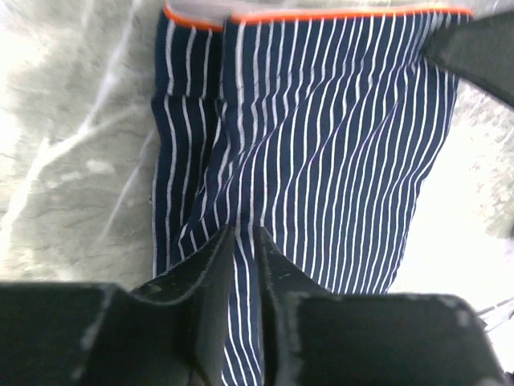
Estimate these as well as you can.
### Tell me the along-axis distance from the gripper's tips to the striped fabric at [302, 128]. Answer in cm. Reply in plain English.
I'd say 3.3 cm.

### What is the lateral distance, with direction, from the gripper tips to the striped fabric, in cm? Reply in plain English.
2.7 cm to the right or so.

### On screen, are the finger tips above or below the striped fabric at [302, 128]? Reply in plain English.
The finger tips appear below the striped fabric at [302, 128] in the photo.

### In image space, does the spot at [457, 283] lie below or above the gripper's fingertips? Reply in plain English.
In the image, the spot at [457, 283] is below the gripper's fingertips.

